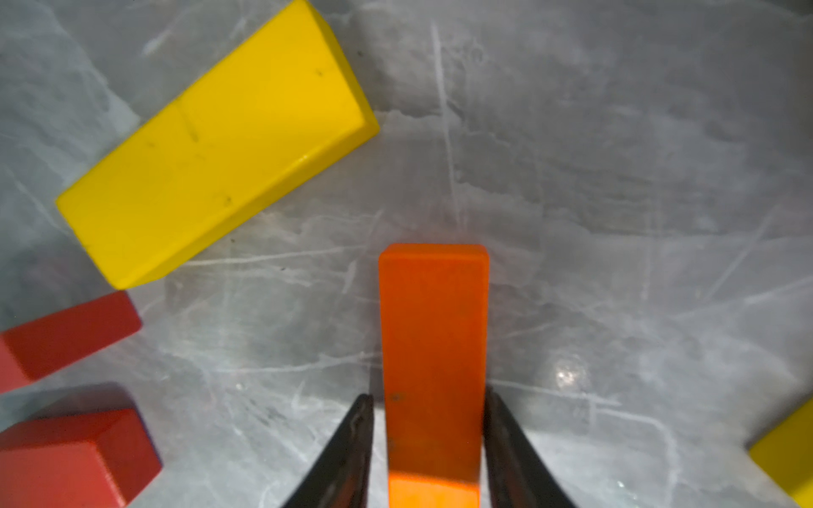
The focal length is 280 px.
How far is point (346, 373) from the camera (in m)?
0.100
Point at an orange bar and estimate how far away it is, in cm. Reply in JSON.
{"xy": [433, 279], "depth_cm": 7.5}
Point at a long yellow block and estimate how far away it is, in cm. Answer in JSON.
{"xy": [275, 113], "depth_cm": 7.0}
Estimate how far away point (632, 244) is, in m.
0.082
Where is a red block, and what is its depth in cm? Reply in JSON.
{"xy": [83, 461], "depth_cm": 10.1}
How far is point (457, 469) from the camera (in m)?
0.085
